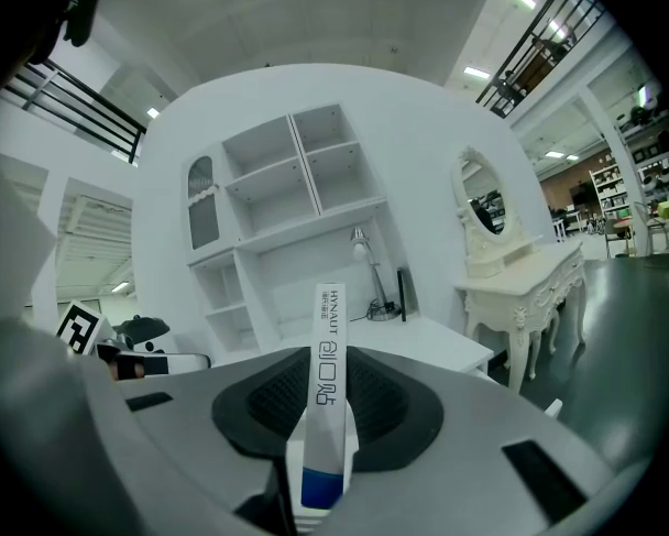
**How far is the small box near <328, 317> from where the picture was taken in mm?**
111

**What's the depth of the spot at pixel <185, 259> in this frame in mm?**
654

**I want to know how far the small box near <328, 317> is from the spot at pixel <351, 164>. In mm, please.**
924

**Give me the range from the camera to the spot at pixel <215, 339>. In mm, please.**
686

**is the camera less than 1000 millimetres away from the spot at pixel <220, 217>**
Yep

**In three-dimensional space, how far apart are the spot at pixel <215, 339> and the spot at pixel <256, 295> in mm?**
326

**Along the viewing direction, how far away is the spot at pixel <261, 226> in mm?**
894

